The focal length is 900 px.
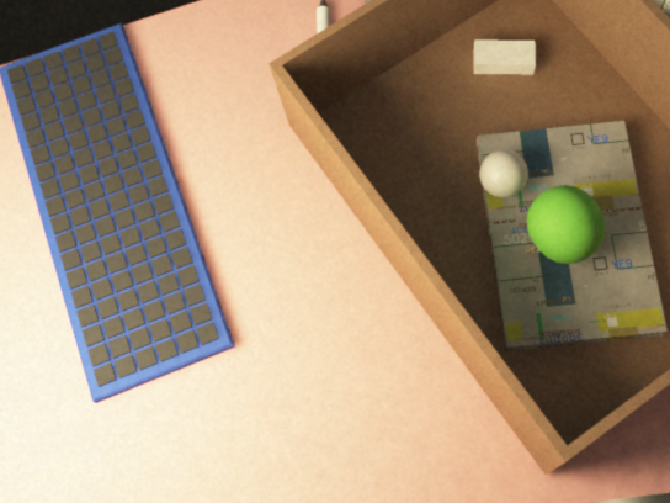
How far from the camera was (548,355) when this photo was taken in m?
0.782

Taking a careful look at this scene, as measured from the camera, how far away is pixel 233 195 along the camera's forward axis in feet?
2.832

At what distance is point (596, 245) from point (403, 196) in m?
0.188

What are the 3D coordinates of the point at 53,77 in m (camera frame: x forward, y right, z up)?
(0.903, -0.277, 0.172)

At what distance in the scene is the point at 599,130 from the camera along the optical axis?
2.701 ft

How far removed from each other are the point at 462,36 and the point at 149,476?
506 mm

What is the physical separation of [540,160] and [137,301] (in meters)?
0.387

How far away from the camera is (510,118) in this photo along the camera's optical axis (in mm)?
854

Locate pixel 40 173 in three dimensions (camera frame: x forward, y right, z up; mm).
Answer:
(871, -279, 75)

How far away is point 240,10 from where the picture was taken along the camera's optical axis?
3.040 ft

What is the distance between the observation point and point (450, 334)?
76.2 centimetres

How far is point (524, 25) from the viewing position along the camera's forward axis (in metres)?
0.885

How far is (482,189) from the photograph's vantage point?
0.835 meters

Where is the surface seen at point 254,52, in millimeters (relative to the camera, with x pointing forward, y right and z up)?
(910, -81, 201)

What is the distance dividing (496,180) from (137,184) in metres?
0.337

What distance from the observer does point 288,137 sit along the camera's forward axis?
34.51 inches
